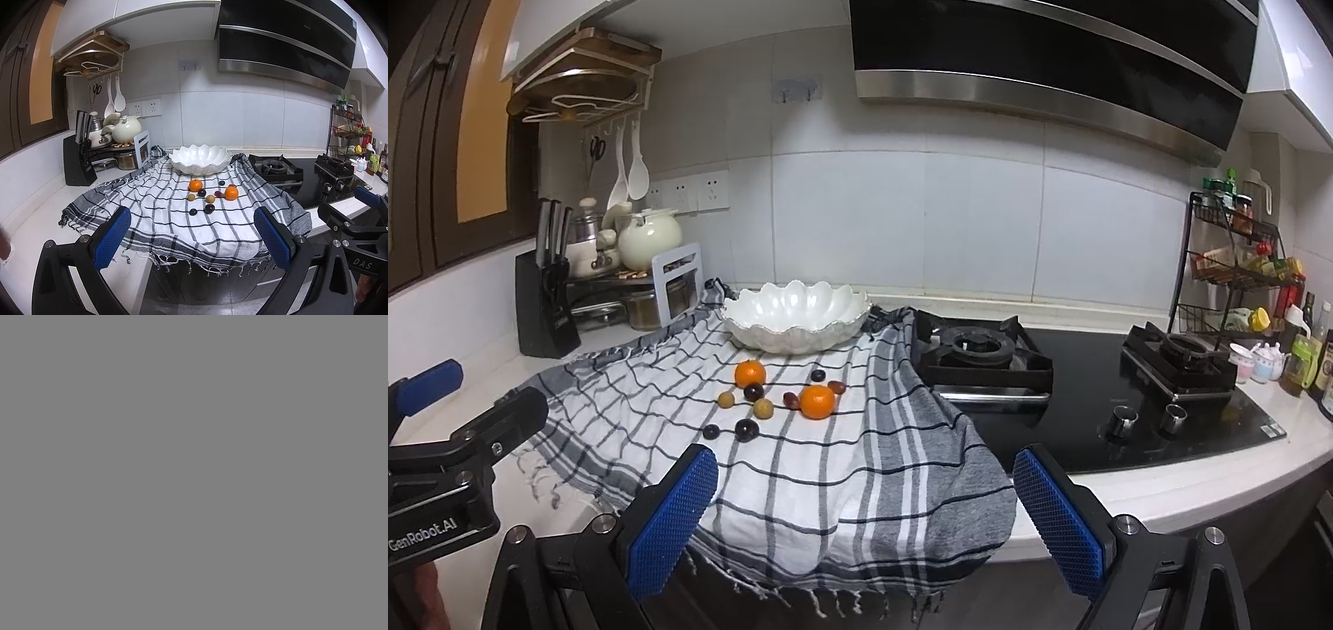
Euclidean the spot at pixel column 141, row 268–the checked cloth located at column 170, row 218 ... 16 cm.
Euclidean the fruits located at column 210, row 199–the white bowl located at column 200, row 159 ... 36 cm.
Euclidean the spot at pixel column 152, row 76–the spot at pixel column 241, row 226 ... 81 cm.
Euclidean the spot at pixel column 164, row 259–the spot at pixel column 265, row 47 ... 90 cm.
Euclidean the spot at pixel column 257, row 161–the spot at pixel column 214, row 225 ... 42 cm.
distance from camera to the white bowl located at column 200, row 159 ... 78 cm.
